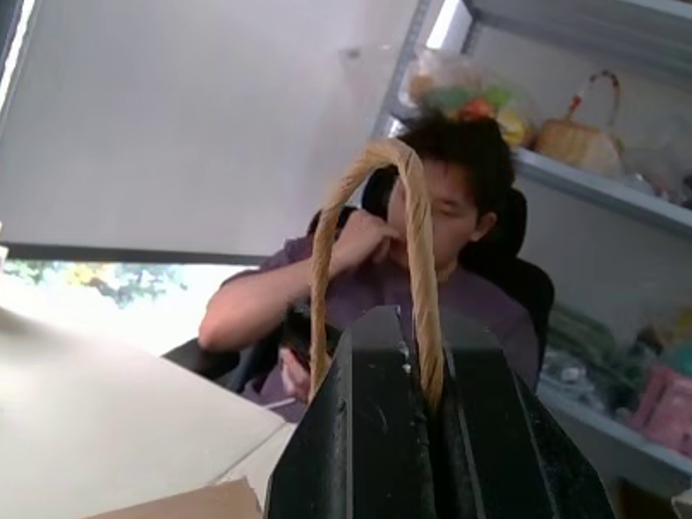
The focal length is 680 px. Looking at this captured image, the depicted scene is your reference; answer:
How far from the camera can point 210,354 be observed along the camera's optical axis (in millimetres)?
1063

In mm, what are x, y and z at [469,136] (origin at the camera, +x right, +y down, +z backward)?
(180, -179, -1001)

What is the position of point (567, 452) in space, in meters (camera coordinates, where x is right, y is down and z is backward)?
(0.022, 0.019, -0.067)

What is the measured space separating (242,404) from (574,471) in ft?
2.09

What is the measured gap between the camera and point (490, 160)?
1.00m

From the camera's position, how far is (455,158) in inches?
38.88

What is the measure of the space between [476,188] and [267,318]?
0.37m

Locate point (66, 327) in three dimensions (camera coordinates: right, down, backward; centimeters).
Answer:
(-28.3, 6.9, -67.9)

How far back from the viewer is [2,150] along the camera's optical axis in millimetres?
930

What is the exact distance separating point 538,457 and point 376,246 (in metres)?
0.98

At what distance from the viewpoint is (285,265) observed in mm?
1140

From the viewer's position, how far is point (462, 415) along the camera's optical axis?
2.64 inches

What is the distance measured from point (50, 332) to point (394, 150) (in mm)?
634

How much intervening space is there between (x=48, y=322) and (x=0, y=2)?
1.546 ft

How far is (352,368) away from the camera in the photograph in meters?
0.07

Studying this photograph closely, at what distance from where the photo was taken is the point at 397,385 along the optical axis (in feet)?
0.23

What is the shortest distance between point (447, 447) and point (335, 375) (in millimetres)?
15

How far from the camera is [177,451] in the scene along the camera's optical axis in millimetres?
527
